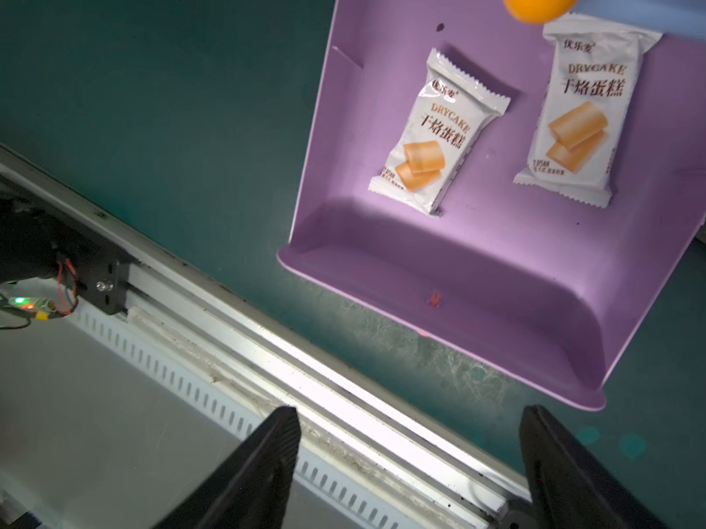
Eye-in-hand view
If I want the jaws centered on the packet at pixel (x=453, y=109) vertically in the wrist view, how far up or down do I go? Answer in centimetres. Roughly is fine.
Up 9 cm

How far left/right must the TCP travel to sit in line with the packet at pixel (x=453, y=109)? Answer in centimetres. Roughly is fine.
Right 3 cm

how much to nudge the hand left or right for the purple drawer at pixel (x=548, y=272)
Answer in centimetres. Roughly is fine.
Right 10 cm

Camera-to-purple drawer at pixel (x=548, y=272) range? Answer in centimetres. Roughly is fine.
20 cm

